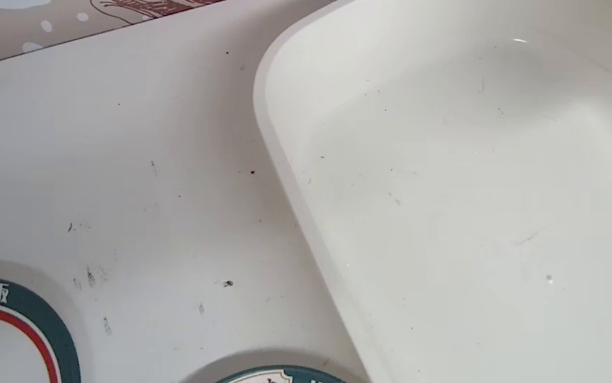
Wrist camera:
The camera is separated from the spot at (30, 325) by 354 mm.
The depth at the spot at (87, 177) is 410 mm.
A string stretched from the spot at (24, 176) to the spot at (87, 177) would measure 48 mm.
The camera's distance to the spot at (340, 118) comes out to 418 mm.
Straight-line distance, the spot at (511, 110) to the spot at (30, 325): 401 mm.
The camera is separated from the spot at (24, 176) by 411 mm.
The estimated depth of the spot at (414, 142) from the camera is 408 mm.
